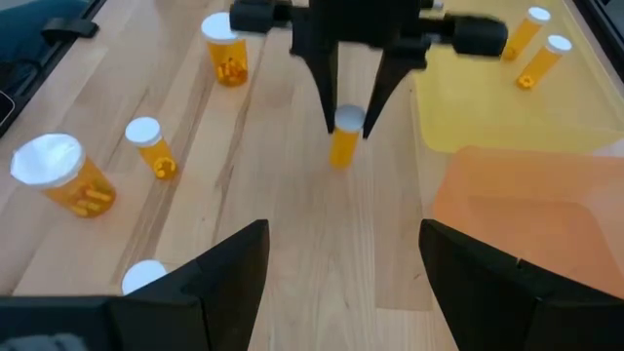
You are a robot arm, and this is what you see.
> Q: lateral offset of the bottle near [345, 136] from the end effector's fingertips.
right 0.017 m
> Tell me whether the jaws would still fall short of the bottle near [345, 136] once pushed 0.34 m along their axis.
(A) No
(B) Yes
A
